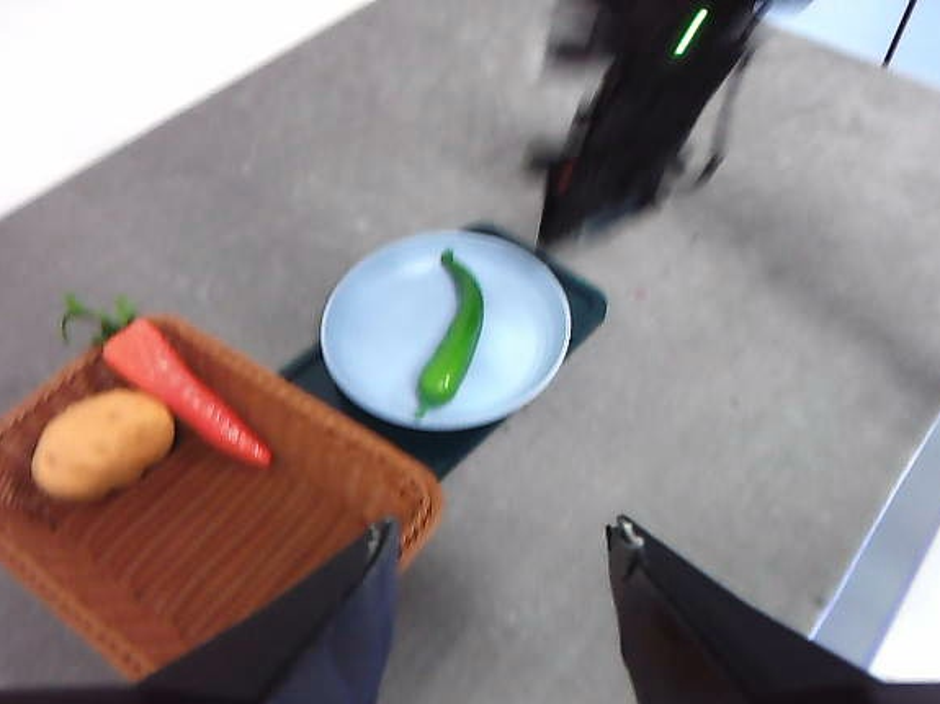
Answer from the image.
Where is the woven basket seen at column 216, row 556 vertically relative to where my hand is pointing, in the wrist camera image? down by 8.2 in
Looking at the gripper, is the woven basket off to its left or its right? left
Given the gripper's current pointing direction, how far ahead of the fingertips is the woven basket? about 12.5 in
